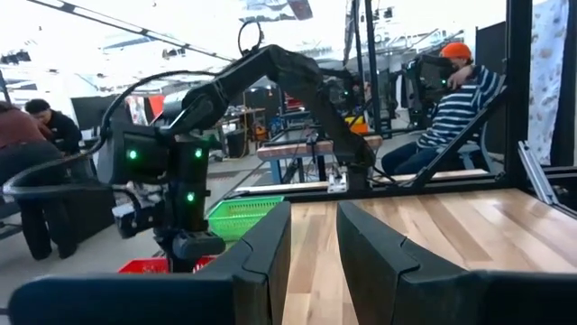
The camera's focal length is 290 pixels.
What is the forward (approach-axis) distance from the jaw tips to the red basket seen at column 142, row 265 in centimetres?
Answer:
26.9
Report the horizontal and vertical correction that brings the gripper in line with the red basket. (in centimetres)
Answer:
left by 23.8; down by 24.2
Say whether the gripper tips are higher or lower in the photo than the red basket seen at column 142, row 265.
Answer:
higher
